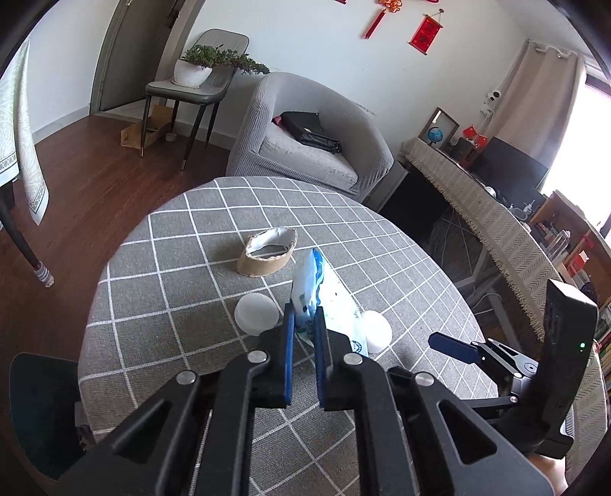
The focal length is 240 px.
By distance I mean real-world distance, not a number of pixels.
As the crow flies, point (164, 188) to point (333, 89) is 116.9 centimeters.
As the crow flies, point (181, 359) to point (354, 139) is 127.9 centimeters.
As the crow flies, point (481, 368) to point (404, 62) is 171.2 centimeters.
The image puts point (181, 359) at a depth of 11.7 centimeters.
Relative to the camera, point (404, 62) is deeper than point (481, 368) by 90.7 centimeters.
Of point (114, 155) and point (333, 89), the one nearer the lens is point (114, 155).
